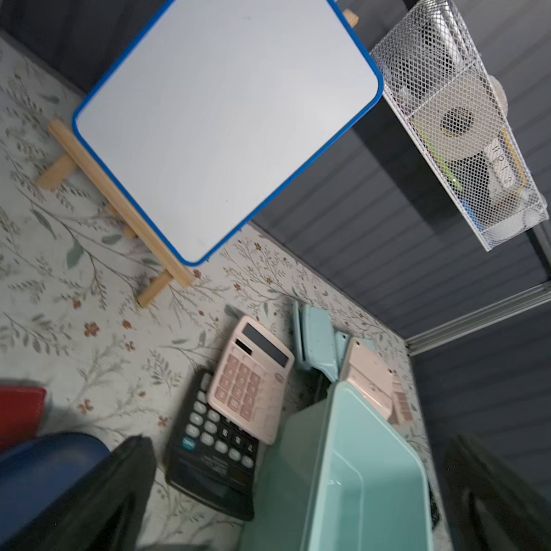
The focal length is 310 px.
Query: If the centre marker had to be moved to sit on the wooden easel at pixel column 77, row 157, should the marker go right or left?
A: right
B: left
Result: B: left
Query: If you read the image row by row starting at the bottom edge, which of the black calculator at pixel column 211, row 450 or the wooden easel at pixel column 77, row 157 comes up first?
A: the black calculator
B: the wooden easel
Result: A: the black calculator
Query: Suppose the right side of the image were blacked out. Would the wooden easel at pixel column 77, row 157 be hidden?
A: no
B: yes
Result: A: no
